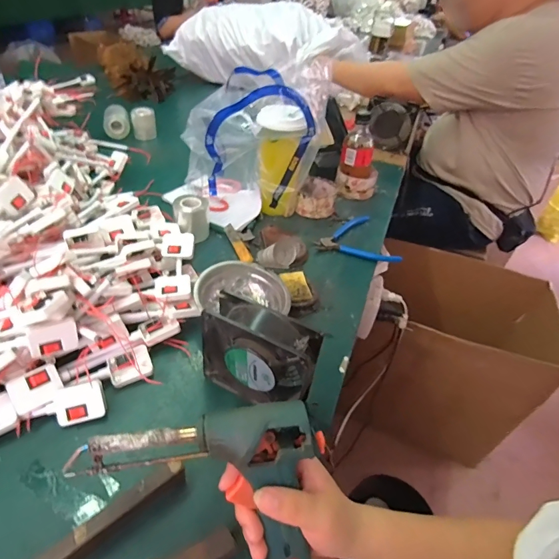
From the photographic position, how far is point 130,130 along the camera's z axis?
0.961 metres

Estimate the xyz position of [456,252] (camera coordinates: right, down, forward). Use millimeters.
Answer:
(545, -85, 1238)

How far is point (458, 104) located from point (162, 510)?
44.45 inches

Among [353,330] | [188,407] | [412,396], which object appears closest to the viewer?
[188,407]

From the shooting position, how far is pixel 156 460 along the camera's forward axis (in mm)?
297

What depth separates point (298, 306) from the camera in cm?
55.1

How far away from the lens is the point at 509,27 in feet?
2.962

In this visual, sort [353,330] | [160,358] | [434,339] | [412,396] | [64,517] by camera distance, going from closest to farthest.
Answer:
1. [64,517]
2. [160,358]
3. [353,330]
4. [434,339]
5. [412,396]

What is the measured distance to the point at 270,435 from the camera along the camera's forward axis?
0.993 feet

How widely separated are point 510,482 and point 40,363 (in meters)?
1.449

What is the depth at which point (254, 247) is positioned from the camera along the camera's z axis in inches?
26.34

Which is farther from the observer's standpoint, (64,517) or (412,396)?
(412,396)

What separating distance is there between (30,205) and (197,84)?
41.96 inches

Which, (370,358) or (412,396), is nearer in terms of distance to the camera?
(370,358)

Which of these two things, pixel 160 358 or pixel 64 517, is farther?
pixel 160 358

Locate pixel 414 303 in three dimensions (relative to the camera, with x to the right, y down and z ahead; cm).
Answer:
(46.0, 8.0, 136.1)

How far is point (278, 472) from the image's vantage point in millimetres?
300

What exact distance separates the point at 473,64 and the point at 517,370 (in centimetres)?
76.5

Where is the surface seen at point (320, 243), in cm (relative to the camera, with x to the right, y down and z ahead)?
(7.1, -6.5, 68.8)

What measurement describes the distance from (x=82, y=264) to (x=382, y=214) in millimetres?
565

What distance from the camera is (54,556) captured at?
11.44 inches

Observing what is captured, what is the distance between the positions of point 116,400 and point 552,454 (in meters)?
1.553

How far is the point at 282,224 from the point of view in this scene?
74.1 cm
